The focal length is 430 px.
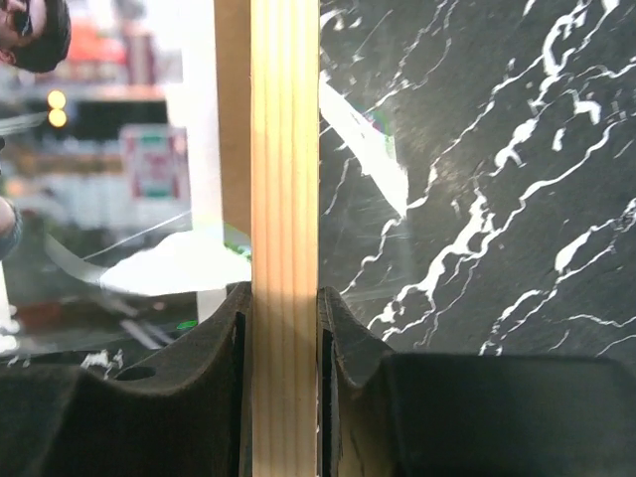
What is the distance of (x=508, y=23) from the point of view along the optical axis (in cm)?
21.5

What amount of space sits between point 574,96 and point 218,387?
23.3 centimetres

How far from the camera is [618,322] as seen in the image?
0.850ft

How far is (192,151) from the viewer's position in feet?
0.732

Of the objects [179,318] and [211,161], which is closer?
[211,161]

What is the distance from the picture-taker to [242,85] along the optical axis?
217 mm

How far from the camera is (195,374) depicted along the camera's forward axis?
7.1cm

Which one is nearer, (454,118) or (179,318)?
(454,118)

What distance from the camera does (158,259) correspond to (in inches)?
9.41

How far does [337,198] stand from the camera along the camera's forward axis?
0.236m

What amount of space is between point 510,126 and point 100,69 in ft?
0.694

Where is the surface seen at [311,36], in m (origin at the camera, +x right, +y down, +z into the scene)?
(-0.002, -0.060, 0.127)

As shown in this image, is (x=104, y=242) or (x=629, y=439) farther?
(x=104, y=242)

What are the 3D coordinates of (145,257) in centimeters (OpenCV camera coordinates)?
(-9.7, 1.1, 23.8)

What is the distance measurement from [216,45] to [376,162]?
0.100 metres

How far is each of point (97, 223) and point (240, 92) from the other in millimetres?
105

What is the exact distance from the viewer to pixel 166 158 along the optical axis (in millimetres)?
224

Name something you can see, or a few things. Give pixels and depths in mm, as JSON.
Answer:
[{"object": "wooden rail", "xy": [285, 179], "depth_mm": 129}]
